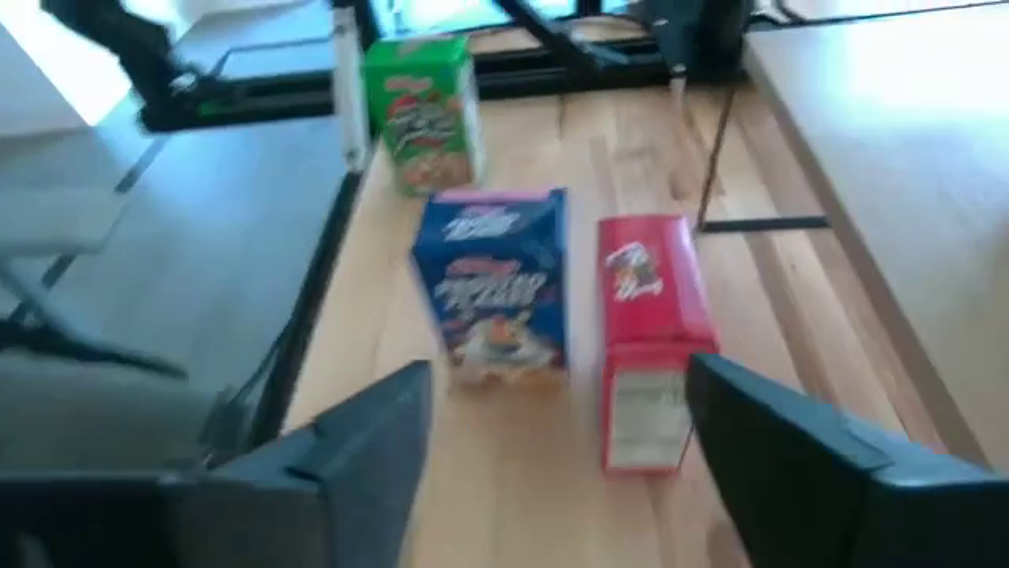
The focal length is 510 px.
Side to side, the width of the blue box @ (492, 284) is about 7.2 cm.
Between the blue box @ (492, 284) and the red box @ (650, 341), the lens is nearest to the red box.
